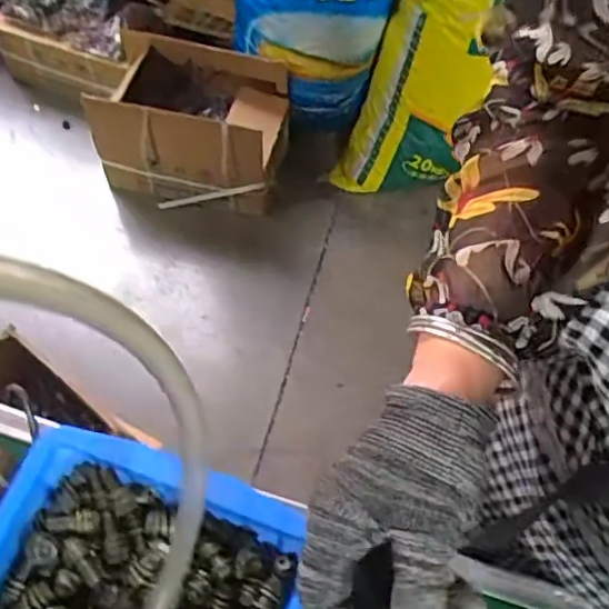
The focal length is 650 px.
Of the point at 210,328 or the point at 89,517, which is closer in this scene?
the point at 89,517

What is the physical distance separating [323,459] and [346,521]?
977 mm

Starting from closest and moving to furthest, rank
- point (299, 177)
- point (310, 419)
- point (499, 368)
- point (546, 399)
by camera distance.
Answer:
point (499, 368) < point (546, 399) < point (310, 419) < point (299, 177)

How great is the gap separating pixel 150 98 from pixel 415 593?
149.8 cm

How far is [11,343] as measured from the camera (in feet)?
2.815

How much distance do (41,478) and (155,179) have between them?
1144mm

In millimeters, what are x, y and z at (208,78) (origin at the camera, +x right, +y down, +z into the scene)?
(-215, -506, 1457)

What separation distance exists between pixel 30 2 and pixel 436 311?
63.57 inches

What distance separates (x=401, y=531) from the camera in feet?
0.930

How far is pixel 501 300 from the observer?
12.06 inches

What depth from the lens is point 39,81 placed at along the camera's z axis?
5.639ft

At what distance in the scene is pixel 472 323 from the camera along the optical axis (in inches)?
12.02

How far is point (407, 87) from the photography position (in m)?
1.309

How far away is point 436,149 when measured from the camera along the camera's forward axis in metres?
1.384

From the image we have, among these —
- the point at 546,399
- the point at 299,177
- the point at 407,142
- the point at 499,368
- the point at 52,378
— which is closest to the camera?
the point at 499,368

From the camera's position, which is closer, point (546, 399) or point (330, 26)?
point (546, 399)

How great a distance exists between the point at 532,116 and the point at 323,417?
3.273 feet

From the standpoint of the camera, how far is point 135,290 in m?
1.386

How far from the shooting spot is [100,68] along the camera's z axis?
1574mm

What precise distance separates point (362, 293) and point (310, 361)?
18.2cm

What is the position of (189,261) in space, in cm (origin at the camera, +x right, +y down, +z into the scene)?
(-26.8, -10.0, 151.6)

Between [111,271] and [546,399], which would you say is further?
[111,271]

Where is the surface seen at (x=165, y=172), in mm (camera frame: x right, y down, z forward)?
(-305, -288, 1423)
